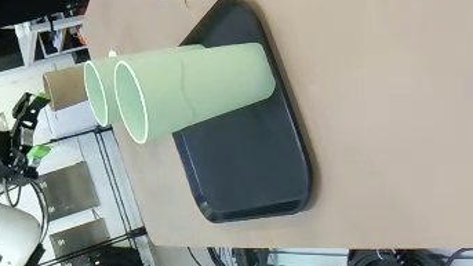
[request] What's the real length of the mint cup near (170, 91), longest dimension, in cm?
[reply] 16.8
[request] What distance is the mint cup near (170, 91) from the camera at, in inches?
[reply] 18.6
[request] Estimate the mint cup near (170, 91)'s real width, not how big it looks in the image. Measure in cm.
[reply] 7.2
